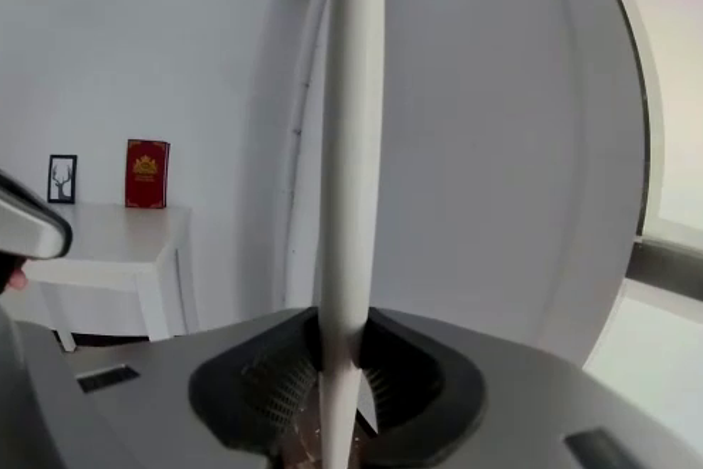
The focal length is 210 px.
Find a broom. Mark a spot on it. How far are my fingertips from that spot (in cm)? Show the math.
Where the fingertips would meet: pixel (331, 306), depth ≈ 10.7 cm
Broom: pixel (351, 131), depth ≈ 7.4 cm
Ahead = object depth - fingertip depth = 7.4 - 10.7 = -3.3 cm
Right of the fingertips ≈ 0.9 cm
Down from the fingertips ≈ -8.0 cm
Straight-line distance = √(ahead² + right² + down²) = √((-3.3)² + 0.9² + (-8.0)²) = 8.7 cm
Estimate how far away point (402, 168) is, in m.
0.57
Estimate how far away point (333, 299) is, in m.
0.09
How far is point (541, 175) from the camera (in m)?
0.28
